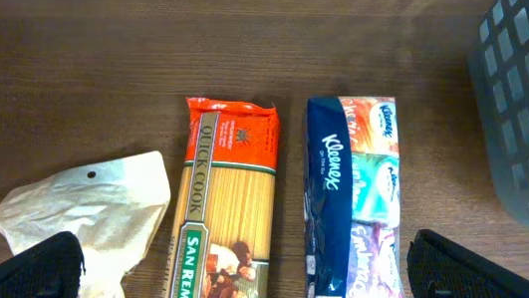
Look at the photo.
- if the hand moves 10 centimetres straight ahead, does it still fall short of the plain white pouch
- Yep.
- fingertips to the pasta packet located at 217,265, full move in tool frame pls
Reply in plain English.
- Head 2.8 centimetres left, 13.2 centimetres down and 11.3 centimetres forward.
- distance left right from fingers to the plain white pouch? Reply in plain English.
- About 13.5 centimetres left.
